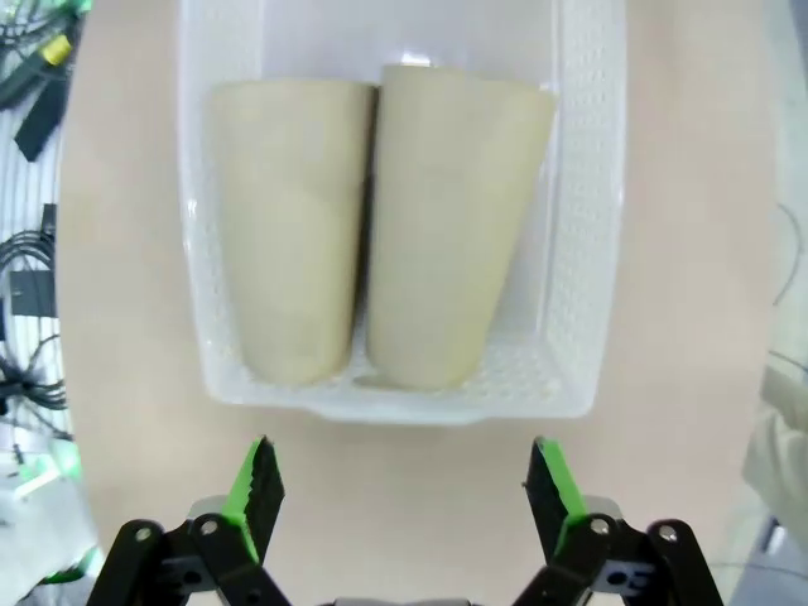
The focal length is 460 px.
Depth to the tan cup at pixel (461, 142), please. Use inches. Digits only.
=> 7.0
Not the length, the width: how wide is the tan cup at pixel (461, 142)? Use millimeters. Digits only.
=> 69
